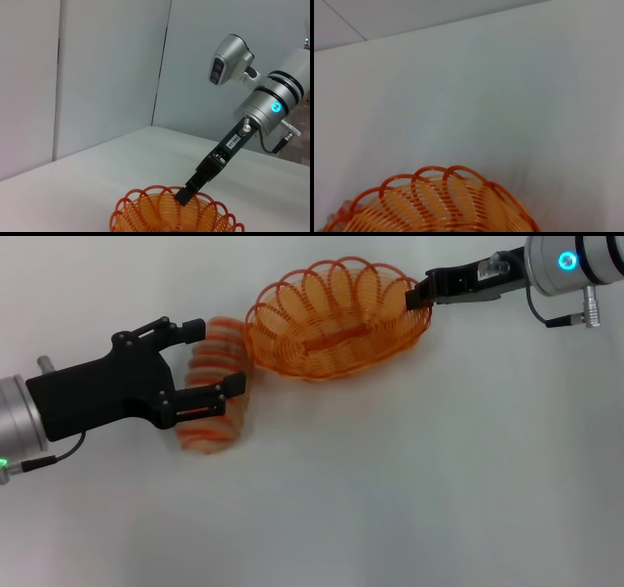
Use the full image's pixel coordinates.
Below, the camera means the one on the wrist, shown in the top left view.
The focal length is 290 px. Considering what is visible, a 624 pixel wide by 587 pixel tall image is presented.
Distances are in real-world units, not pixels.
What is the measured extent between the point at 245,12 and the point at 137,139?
454 mm

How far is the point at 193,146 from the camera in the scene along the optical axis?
2.609 feet

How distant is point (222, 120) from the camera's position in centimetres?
90.7

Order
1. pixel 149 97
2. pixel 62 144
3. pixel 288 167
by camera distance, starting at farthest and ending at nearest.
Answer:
pixel 149 97, pixel 288 167, pixel 62 144

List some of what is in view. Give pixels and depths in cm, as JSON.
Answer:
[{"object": "basket", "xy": [164, 213], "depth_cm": 39.8}]

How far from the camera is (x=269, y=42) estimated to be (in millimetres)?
808

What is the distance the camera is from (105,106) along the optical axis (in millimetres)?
703

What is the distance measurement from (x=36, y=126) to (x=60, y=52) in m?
0.137

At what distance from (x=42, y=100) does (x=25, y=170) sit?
127 mm

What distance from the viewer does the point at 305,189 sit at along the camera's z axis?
630mm

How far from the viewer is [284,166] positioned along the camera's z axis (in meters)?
0.756

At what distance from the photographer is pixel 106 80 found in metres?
0.679

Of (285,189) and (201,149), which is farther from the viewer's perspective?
(201,149)

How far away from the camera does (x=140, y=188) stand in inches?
20.44

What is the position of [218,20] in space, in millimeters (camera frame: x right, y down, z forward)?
(189, -276, 843)

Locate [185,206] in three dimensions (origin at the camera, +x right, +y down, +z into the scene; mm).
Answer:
(46, 121, 399)

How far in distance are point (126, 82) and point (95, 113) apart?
0.138 meters

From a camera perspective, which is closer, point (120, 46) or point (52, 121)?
point (52, 121)
